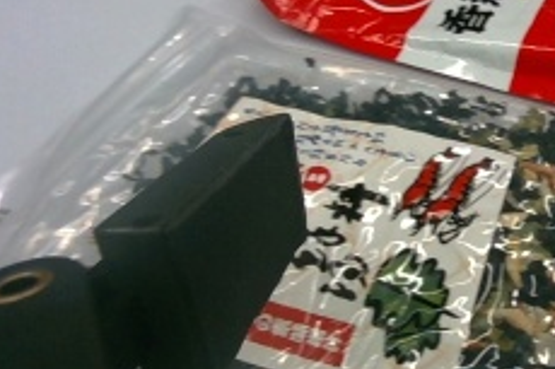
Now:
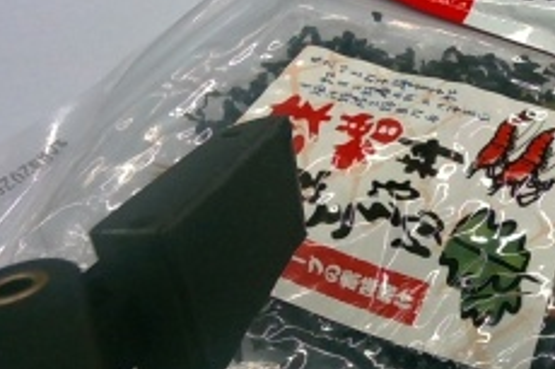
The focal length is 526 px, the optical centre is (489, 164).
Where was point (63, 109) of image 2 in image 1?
[6, 177]
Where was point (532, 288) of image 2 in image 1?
[450, 323]
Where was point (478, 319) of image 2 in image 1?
[401, 357]
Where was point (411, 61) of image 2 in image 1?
[344, 104]
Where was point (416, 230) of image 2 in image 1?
[342, 274]
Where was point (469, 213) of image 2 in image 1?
[392, 254]
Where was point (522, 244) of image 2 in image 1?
[441, 281]
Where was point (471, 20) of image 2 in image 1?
[404, 57]
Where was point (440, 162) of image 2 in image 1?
[365, 206]
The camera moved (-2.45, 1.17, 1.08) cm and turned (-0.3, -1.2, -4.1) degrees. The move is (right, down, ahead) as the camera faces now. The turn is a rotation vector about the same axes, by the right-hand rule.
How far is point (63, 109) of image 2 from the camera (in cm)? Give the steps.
In image 1: (6, 177)
Lens distortion: too large to triangulate
Depth by eye ~ 20.6 cm
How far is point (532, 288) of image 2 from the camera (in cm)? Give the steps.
In image 1: (450, 323)
Lens distortion: small
Corrected for the turn = (450, 323) rotated by (0.3, 1.2, 4.1) degrees = (450, 317)
Disparity in x = 450 - 532 = -82 px
Pixels from centre = 450 - 489 = -39 px
Depth = (focal length * move right - pixels from centre * move ahead) / disparity = (526 * (-2.45) - (-39) * 1.08) / (-82) = (-1288.7 - (-42.12)) / (-82) = -1246.58 / (-82) = 15.2 cm
